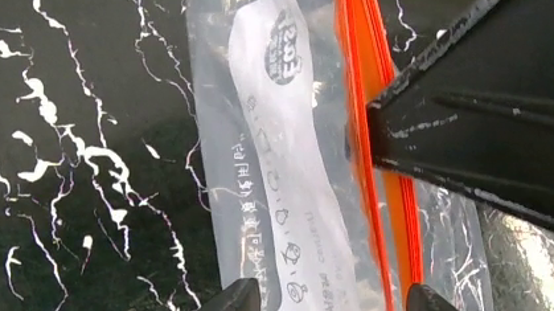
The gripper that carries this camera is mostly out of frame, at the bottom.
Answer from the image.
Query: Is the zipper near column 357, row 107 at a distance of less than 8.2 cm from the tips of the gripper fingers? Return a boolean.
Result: True
